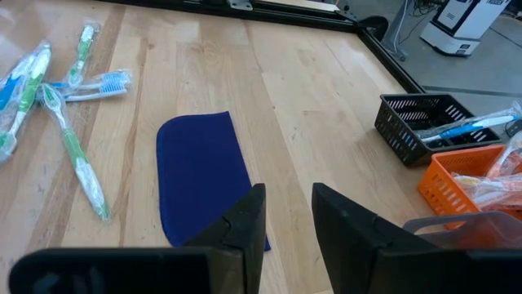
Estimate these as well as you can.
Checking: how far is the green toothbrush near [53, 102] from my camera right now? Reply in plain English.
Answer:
30.4 centimetres, roughly.
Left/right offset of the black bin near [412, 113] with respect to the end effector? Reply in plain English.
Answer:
Just about 23.8 centimetres right.
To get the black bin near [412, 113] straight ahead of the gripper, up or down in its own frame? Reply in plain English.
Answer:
In the gripper's own frame, the vertical direction toward the black bin near [412, 113] is down.
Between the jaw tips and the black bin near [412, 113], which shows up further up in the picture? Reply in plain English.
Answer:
The black bin near [412, 113] is further up in the picture.
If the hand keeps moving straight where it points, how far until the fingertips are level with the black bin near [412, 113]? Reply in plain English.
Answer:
33.4 centimetres or so.
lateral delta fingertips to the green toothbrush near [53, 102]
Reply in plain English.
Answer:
Roughly 25.3 centimetres left for the green toothbrush near [53, 102].
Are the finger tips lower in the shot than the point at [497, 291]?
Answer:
No.
